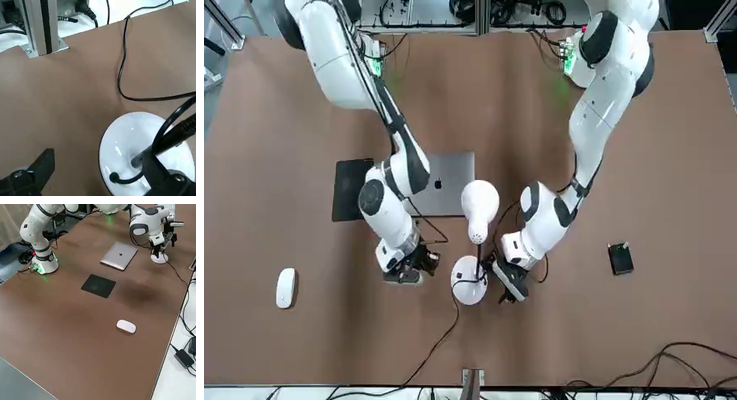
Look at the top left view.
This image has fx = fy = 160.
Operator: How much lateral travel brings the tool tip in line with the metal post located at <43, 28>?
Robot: About 9.5 cm left, I think.
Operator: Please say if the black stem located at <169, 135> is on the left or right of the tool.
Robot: Right!
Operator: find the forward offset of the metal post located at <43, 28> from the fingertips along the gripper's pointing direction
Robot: Still 10.5 cm.
